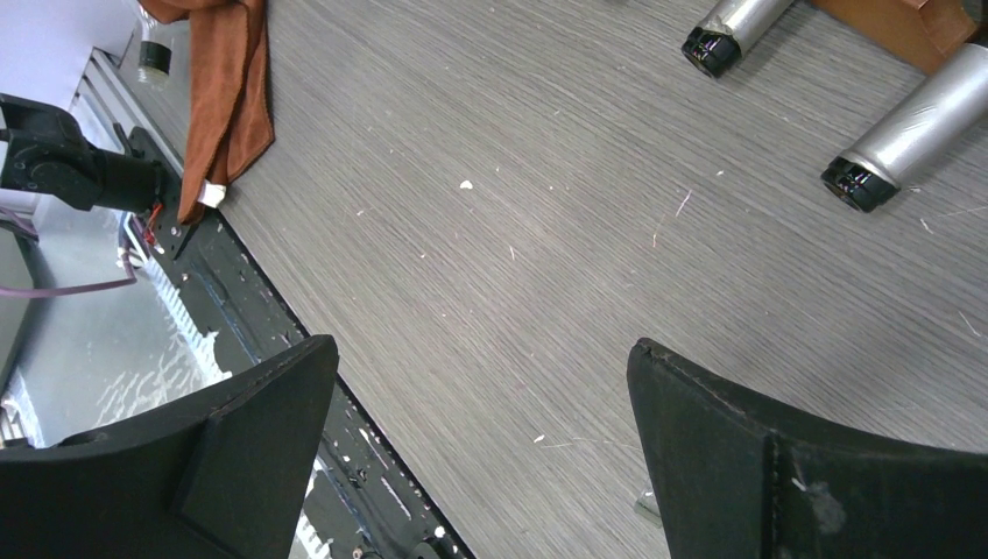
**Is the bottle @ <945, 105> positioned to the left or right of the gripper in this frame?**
right

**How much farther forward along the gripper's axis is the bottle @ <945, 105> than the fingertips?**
roughly 101mm

